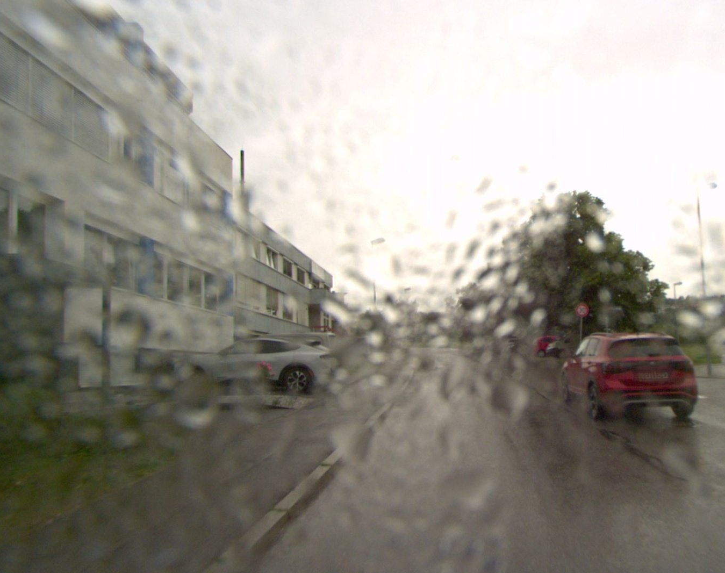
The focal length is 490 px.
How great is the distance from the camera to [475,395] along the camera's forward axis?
46.0ft

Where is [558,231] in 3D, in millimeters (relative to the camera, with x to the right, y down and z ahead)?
(10469, -2966, 24692)

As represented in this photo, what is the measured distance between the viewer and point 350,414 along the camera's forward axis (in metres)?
10.7

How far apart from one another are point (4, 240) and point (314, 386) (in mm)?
7164

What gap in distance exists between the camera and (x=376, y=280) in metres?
28.5

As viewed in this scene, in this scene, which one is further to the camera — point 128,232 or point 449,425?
point 128,232

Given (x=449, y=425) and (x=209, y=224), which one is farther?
(x=209, y=224)

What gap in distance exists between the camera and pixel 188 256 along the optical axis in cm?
1793

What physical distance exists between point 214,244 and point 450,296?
52771 mm

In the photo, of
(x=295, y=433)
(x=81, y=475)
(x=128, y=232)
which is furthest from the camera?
(x=128, y=232)

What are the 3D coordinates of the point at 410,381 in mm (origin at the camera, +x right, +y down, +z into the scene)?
(2095, 3853, 19629)

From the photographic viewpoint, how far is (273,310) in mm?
35636

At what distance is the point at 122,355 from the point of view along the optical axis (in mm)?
14446

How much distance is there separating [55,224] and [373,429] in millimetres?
8818

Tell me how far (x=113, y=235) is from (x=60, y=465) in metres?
9.46

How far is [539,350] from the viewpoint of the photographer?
3354 cm

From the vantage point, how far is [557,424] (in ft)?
27.9

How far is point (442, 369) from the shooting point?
90.0ft

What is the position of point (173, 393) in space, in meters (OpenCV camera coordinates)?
(-4.61, 2.81, 13.63)

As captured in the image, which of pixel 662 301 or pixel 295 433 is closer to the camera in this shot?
pixel 295 433

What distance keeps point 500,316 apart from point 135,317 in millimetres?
39300

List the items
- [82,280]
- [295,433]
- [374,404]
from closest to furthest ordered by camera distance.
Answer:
1. [295,433]
2. [82,280]
3. [374,404]

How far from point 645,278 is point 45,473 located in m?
24.5
